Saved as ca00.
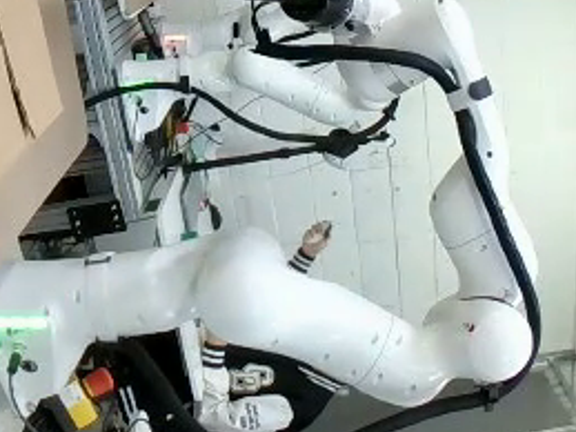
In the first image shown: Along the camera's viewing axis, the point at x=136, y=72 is 205 centimetres out.
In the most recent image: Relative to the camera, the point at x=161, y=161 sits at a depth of 242 centimetres.
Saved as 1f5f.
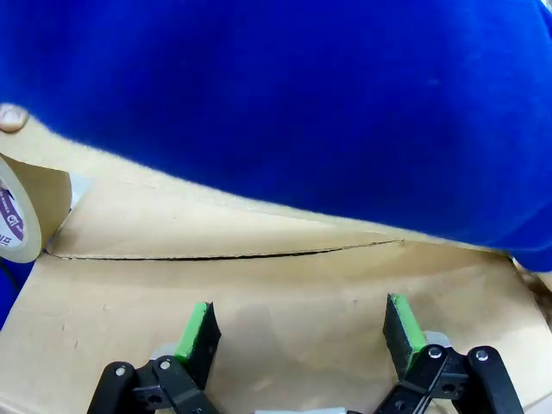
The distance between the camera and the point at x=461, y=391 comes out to 10 centimetres.
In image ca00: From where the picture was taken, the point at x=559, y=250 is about 375 centimetres away.
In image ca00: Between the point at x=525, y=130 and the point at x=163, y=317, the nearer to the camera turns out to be the point at x=163, y=317.
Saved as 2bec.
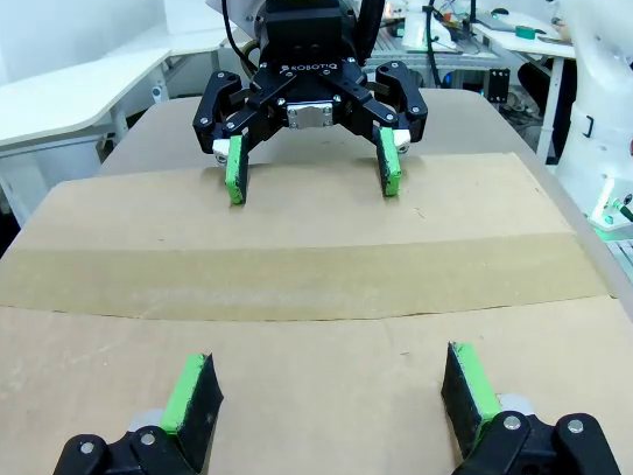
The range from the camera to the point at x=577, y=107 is 56 centimetres.
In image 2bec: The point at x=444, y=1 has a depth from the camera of 202 centimetres.
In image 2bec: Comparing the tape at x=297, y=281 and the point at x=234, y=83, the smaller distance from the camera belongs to the tape at x=297, y=281.
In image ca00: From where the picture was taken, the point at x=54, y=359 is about 100 centimetres away.
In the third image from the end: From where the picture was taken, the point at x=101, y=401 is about 117 centimetres away.
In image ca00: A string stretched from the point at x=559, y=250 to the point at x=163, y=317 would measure 312 centimetres.
